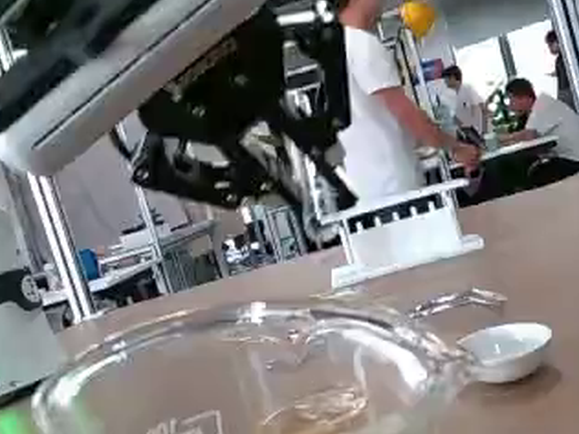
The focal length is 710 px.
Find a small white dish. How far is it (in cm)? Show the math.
Pixel: (508, 352)
Edges: (476, 362), (549, 338)
Size in pixels = sqrt((549 - 476)**2 + (362 - 338)**2) = 77 px
Real size ~ 4.9 cm
Depth = focal length * real size / size in pixels = 710 * 4.9 / 77 = 45.2 cm
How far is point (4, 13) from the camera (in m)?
0.238
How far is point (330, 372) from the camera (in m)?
0.129
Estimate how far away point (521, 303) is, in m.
0.645
